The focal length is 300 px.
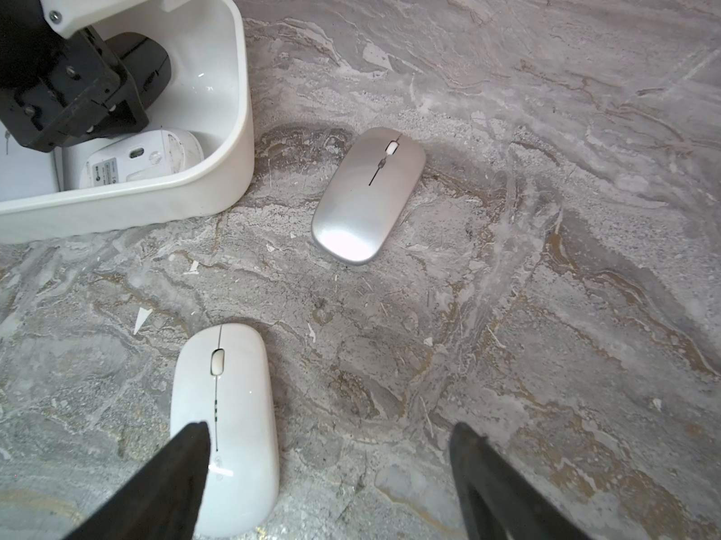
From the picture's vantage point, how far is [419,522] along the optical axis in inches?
7.35

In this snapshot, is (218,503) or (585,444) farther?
(585,444)

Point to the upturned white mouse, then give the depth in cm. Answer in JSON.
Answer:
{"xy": [139, 159], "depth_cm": 20.5}

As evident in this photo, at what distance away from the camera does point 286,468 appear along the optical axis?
189mm

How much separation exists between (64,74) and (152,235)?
10.6 centimetres

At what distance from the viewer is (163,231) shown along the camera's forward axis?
22.7 centimetres

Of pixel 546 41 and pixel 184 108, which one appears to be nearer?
pixel 184 108

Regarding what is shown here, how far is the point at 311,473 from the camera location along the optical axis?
18.9cm

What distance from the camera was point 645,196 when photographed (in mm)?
261

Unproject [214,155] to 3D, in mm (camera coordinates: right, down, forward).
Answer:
(-89, -65, 174)

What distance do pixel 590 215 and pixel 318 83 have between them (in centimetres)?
25.0

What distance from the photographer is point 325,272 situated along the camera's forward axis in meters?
0.23

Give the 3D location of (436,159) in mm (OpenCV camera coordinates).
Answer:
(62, -87, 261)

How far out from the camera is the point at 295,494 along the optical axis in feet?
0.61

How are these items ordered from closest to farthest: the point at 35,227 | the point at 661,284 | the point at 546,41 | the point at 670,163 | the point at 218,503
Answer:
the point at 218,503
the point at 35,227
the point at 661,284
the point at 670,163
the point at 546,41

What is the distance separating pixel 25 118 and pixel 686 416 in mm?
442

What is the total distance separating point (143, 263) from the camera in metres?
0.22

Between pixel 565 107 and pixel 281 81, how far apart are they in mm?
255
